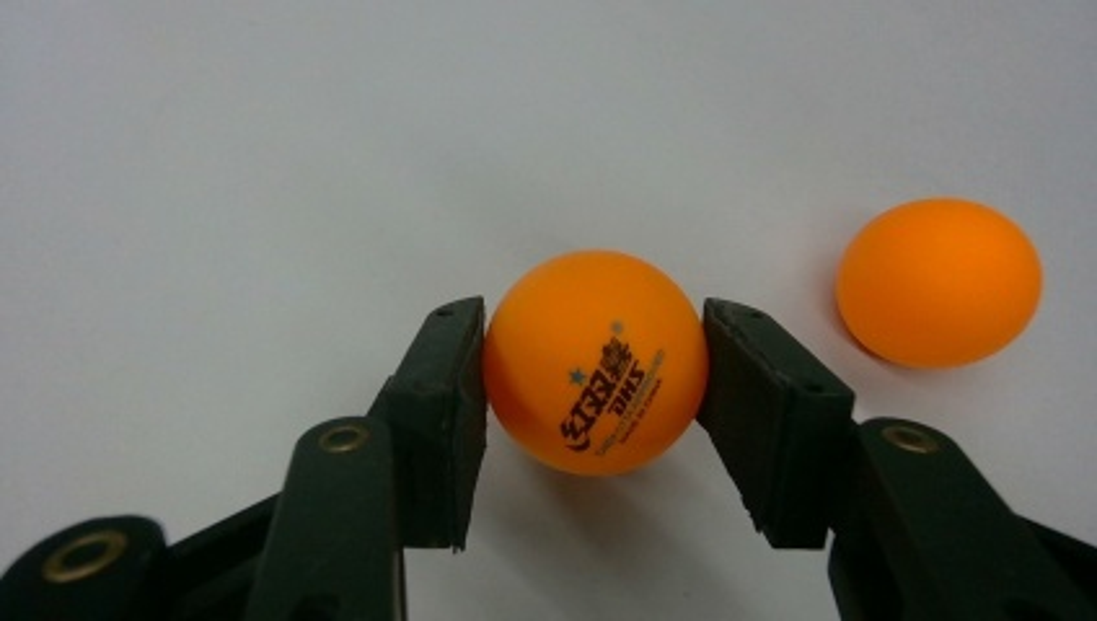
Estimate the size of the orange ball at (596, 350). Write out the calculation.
Real size ≈ 3.2 cm
Endpoints: (596, 252), (596, 474)
Apparent size = 474 − 252 = 222 px
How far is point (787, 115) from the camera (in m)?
0.175
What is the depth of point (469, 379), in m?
0.078
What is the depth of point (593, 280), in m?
0.079
